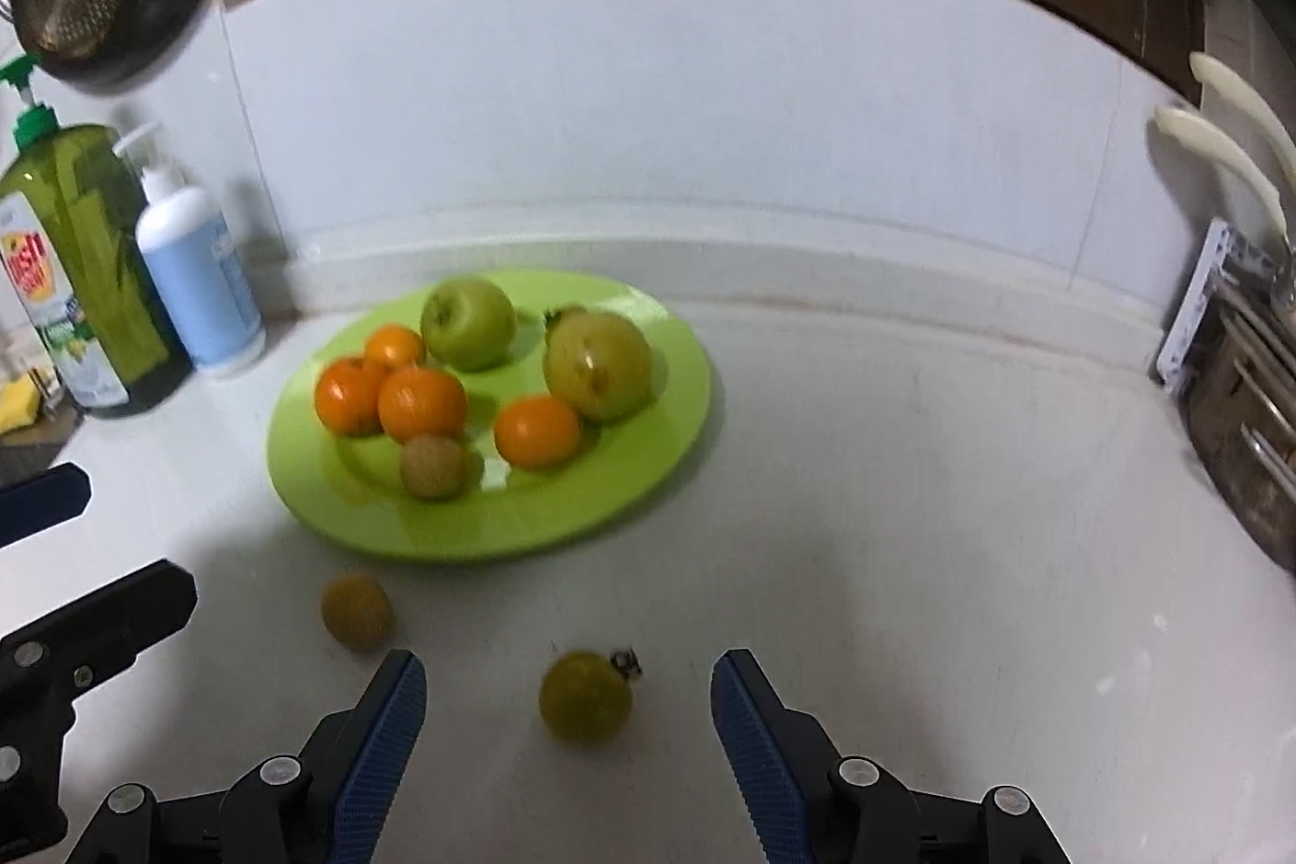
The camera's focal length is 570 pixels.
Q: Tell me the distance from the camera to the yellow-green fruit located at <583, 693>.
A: Estimated at 15.7 cm.
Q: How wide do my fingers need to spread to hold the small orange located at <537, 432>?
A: Something like 3.6 cm.
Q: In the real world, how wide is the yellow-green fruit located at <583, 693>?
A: About 2.7 cm across.
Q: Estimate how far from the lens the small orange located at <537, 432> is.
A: 22.5 cm or so.
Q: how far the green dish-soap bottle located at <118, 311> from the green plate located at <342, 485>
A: Just about 23.4 cm.
